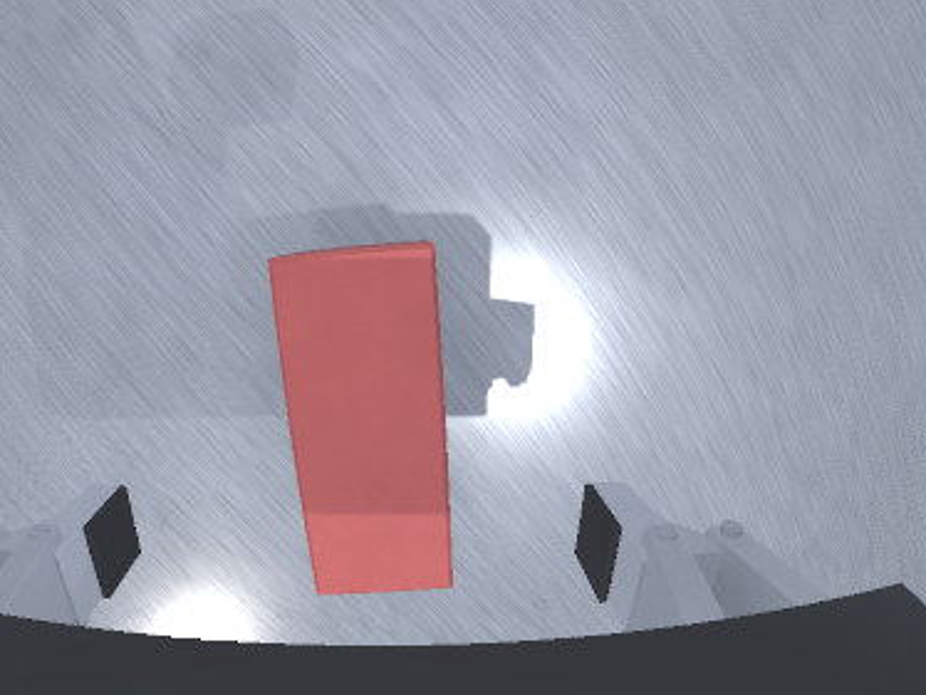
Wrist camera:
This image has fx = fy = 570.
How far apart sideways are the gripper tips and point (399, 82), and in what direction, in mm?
right 12
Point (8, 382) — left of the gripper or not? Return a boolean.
True
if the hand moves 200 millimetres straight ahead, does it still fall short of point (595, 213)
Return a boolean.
False
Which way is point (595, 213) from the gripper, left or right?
right
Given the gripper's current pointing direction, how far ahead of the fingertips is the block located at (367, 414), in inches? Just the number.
1.2
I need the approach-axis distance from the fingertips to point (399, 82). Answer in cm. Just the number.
9.1
